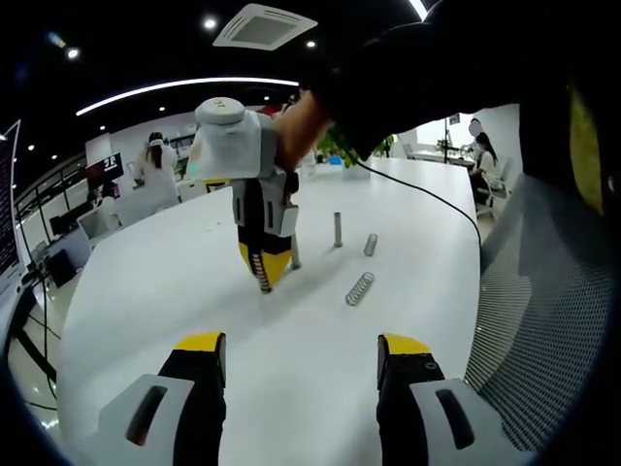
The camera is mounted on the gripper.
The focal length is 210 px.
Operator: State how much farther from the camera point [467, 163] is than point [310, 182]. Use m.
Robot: 1.165 metres
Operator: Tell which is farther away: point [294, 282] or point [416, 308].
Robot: Point [294, 282]
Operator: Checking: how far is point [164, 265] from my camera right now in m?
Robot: 0.355 metres
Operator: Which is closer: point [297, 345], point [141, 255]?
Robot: Point [297, 345]
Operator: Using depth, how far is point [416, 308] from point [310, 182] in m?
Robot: 0.792 metres
